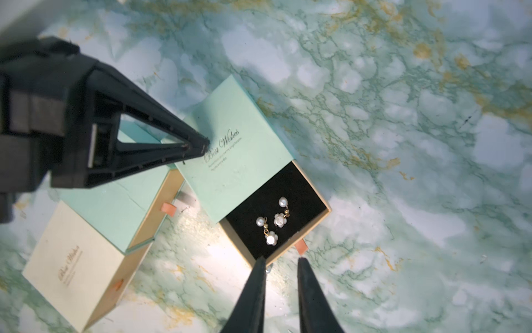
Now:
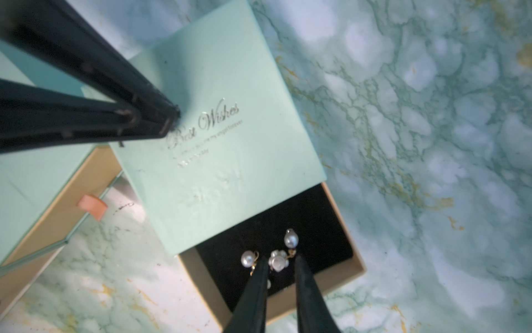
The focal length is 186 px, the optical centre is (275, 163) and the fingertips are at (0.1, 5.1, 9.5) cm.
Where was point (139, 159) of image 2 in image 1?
[192, 170]
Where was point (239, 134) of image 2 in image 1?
[241, 145]
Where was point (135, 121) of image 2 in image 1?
[189, 149]
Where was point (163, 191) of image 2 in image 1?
[206, 186]
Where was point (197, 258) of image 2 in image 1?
[229, 226]
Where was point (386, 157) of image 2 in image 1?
[342, 140]
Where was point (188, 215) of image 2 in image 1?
[220, 197]
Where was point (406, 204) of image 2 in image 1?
[365, 170]
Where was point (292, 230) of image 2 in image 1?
[283, 197]
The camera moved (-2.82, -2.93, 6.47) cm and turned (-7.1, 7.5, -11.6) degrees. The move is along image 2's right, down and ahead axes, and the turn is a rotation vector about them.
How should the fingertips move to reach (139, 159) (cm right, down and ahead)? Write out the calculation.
Same point in image 1: (192, 170)
Lens distortion: small
Without the rotation = (192, 170) rotated by (7.1, -7.5, 11.6) degrees = (163, 126)
Parallax in y = 126 − 159 = -33 px
Pixels from centre = 126 − 163 = -37 px
Depth = (focal length × move down − pixels from centre × move ahead) ÷ parallax = (186 × (-2.93) − (-37) × 6.47) ÷ (-33) = (-544.98 − (-239.39)) ÷ (-33) = -305.59 ÷ (-33) = 9.3 cm
Right of the camera = (x − centre x) × depth ÷ focal length = (139 − 275) × 9.3 ÷ 186 = -6.8 cm
Down from the camera = (y − centre y) × depth ÷ focal length = (159 − 163) × 9.3 ÷ 186 = -0.2 cm
From the fingertips = (right, down, depth) − fingertips = (-6.8, -0.2, 9.3) − (0.1, 5.1, 9.5) = (-6.9, -5.3, -0.2) cm
Between the fingers? no
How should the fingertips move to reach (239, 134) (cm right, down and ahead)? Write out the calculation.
Same point in image 1: (241, 145)
Lens distortion: small
Without the rotation = (241, 145) rotated by (7.1, -7.5, 11.6) degrees = (221, 111)
Parallax in y = 111 − 134 = -23 px
Pixels from centre = 111 − 163 = -52 px
Depth = (focal length × move down − pixels from centre × move ahead) ÷ parallax = (186 × (-2.93) − (-52) × 6.47) ÷ (-23) = (-544.98 − (-336.44)) ÷ (-23) = -208.54 ÷ (-23) = 9.1 cm
Right of the camera = (x − centre x) × depth ÷ focal length = (239 − 275) × 9.1 ÷ 186 = -1.8 cm
Down from the camera = (y − centre y) × depth ÷ focal length = (134 − 163) × 9.1 ÷ 186 = -1.4 cm
From the fingertips = (right, down, depth) − fingertips = (-1.8, -1.4, 9.1) − (0.1, 5.1, 9.5) = (-1.9, -6.5, -0.4) cm
Between the fingers? no
